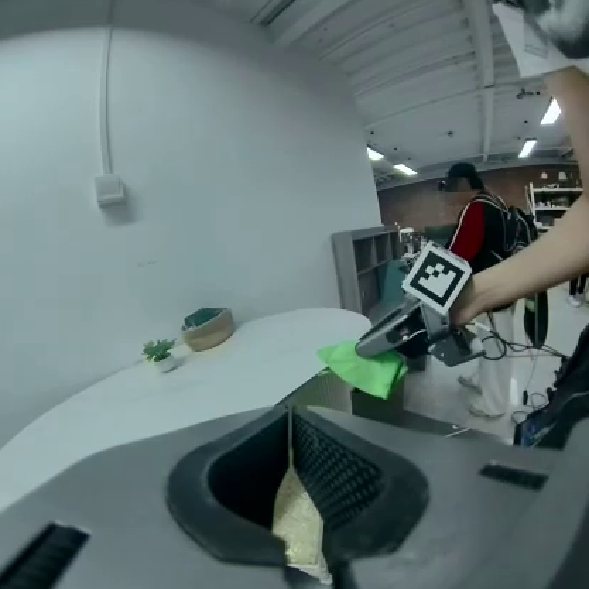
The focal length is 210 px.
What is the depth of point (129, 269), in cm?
61.3
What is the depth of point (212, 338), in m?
0.673
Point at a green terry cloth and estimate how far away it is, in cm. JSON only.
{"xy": [376, 377], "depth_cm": 30.6}
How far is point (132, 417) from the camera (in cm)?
38.1
